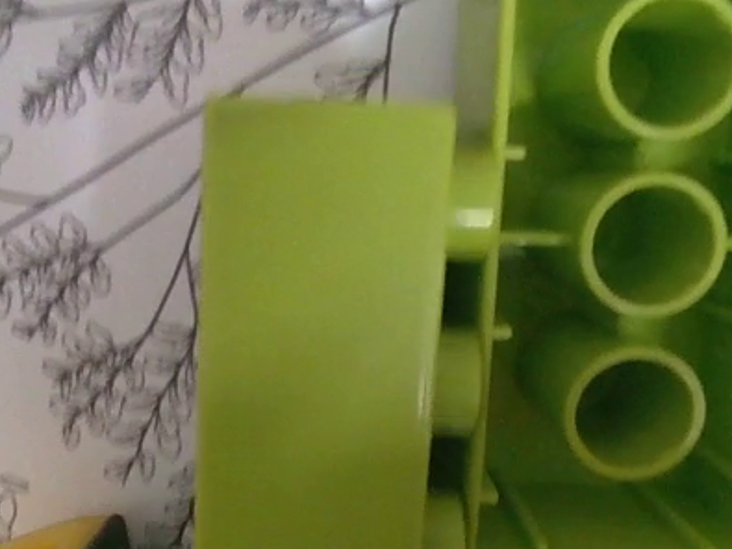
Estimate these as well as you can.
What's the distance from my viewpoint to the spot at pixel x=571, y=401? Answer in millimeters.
About 69 mm from the camera.

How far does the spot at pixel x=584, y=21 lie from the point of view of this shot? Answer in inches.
Looks like 2.9 in.

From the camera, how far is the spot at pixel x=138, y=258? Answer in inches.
About 3.4 in.

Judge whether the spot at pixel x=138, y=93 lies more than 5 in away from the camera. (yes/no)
no

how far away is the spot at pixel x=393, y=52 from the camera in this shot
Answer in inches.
Close to 3.3 in.

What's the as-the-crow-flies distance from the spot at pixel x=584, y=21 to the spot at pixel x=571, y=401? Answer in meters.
roughly 0.037 m

